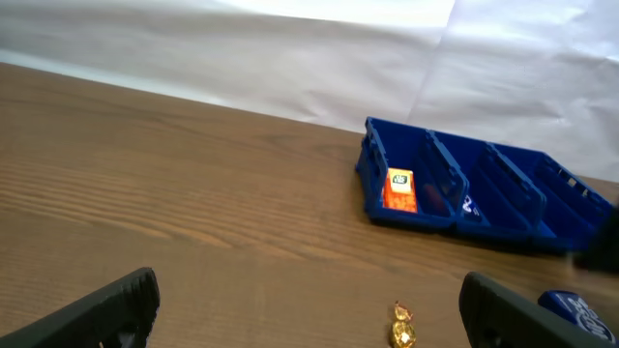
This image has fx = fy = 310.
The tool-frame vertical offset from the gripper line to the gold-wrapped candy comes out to 0.160 m down.
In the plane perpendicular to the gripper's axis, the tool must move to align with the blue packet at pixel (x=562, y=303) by 0.246 m to the right and 0.176 m down.
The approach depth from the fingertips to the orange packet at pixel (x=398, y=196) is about 0.269 m.
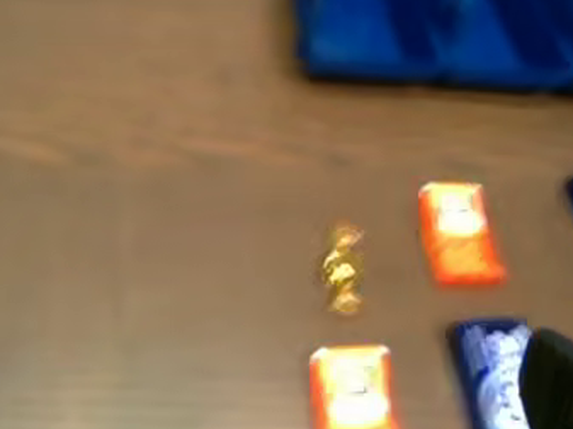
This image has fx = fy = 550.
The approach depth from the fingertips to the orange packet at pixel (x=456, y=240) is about 0.214 m.
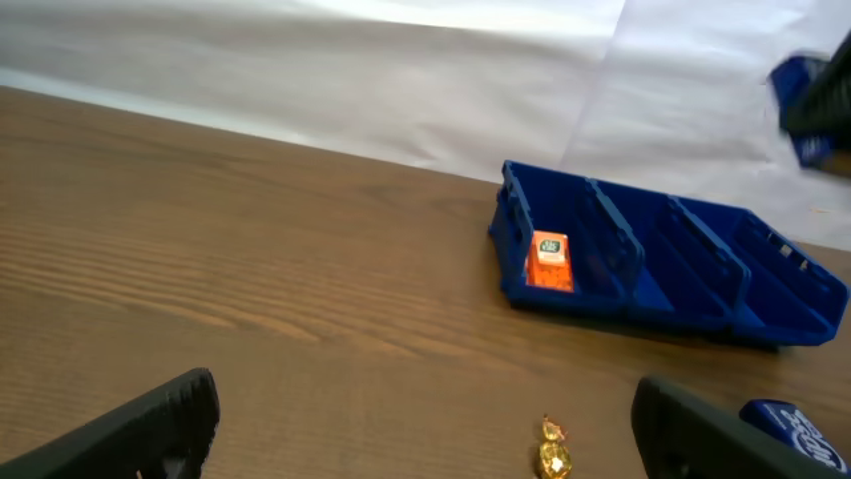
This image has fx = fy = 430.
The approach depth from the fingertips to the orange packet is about 0.269 m.
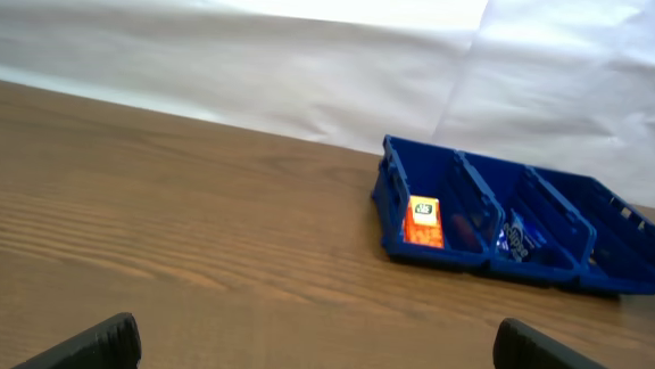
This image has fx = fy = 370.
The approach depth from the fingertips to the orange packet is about 0.269 m.
